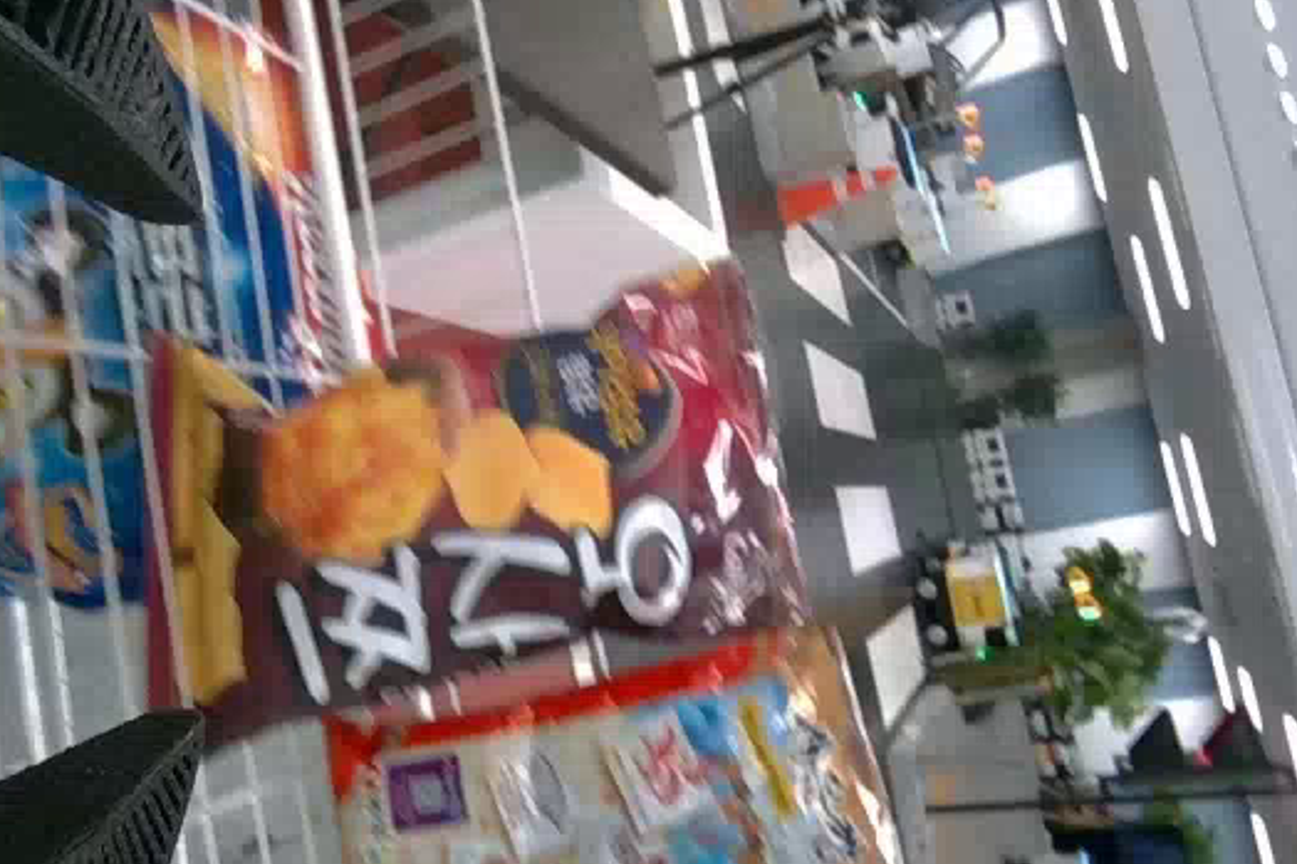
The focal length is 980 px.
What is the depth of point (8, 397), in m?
0.432
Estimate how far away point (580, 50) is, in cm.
138.1
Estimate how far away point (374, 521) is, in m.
0.333
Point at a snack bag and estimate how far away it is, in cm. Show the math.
Pixel: (488, 498)
Edge pixels: (172, 547), (777, 459)
Size in the image = sqrt((777 - 172)**2 + (547 - 459)**2) = 611 px
Actual size ~ 23.2 cm
Depth = focal length * actual size / size in the image = 980 * 23.2 / 611 = 37.2 cm
